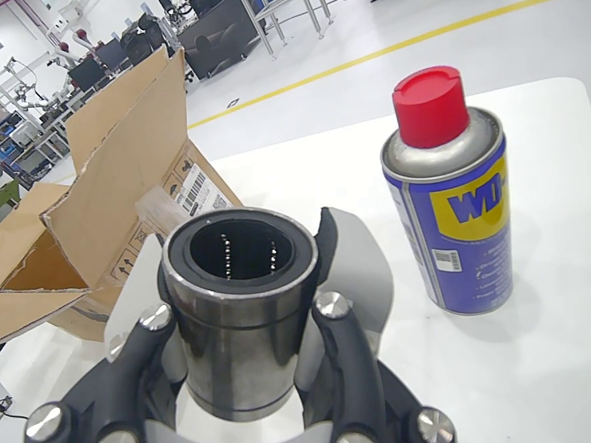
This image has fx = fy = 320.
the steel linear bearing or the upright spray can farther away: the upright spray can
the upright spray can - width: 6 cm
